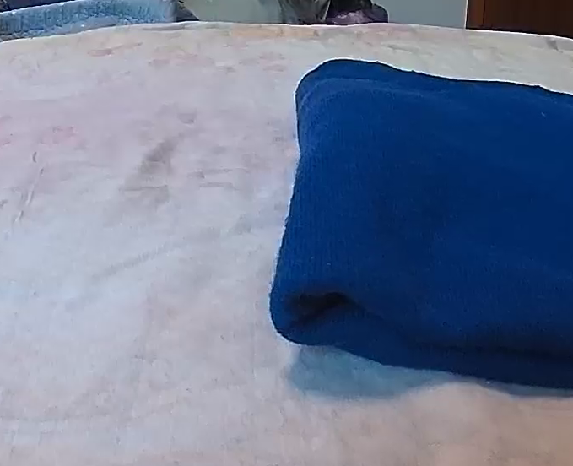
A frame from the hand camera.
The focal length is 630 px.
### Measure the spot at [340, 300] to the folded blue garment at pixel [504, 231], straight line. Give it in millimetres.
76 millimetres

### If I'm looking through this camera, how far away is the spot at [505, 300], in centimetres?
19.7 centimetres

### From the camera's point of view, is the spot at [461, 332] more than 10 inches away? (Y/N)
N

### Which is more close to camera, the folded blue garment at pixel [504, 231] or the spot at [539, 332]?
the spot at [539, 332]

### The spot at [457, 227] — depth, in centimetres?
22.7 centimetres

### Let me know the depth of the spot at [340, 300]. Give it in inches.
7.6 inches

